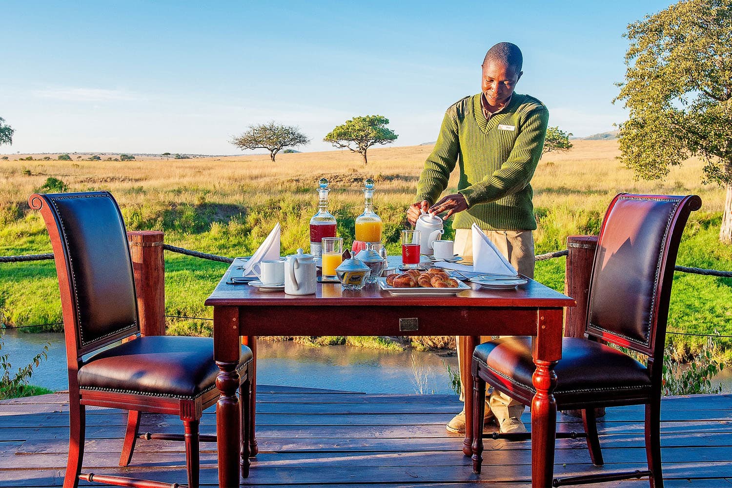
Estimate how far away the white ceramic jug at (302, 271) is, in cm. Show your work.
Opposite edges: (300, 248), (300, 295)
True size ≈ 13.0 cm
Size in pixels = 295 - 248 = 47 px
Focal length ≈ 640 px
Depth = focal length · true size / size in pixels = 640 · 13.0 / 47 = 177.0 cm
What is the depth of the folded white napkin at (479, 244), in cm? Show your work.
Opposite edges: (470, 231), (517, 276)
True size ≈ 21.2 cm
Size in pixels = √((517 - 470)² + (276 - 231)²) = 65 px
Depth = focal length · true size / size in pixels = 640 · 21.2 / 65 = 208.7 cm
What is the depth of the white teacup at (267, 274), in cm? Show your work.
Opposite edges: (253, 270), (284, 270)
True size ≈ 9.1 cm
Size in pixels = 284 - 253 = 31 px
Depth = focal length · true size / size in pixels = 640 · 9.1 / 31 = 187.9 cm
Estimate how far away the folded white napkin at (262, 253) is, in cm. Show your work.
Opposite edges: (280, 227), (243, 275)
True size ≈ 20.2 cm
Size in pixels = √((280 - 243)² + (275 - 227)²) = 61 px
Depth = focal length · true size / size in pixels = 640 · 20.2 / 61 = 211.9 cm
